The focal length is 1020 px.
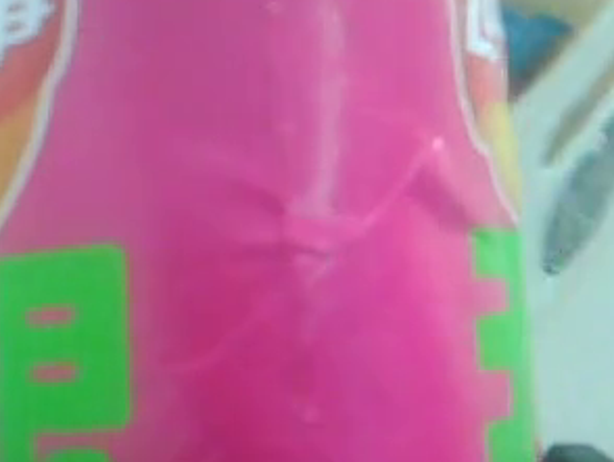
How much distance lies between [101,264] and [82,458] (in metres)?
0.02

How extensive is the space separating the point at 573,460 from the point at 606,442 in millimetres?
293

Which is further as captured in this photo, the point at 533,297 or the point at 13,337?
the point at 533,297

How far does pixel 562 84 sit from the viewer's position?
315 millimetres

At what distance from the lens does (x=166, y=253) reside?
8.3 cm

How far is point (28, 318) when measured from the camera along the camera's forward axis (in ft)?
0.29

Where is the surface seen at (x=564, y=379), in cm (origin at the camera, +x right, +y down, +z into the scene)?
(10.0, 5.8, 40.3)

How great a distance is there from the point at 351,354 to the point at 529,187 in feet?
0.88

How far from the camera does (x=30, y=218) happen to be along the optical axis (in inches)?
3.44

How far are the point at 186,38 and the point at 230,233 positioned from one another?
16mm

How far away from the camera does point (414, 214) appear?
0.293ft

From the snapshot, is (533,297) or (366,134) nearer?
(366,134)

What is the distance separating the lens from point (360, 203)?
0.283 feet

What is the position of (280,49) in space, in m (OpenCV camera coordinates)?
(-0.002, -0.015, 0.086)

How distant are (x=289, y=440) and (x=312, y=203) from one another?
19 mm

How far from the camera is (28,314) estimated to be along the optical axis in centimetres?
8.7

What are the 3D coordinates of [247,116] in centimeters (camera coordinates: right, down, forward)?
(-0.5, -0.9, 8.5)

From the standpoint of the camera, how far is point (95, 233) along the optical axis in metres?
0.09

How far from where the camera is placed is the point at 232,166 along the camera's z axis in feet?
0.28
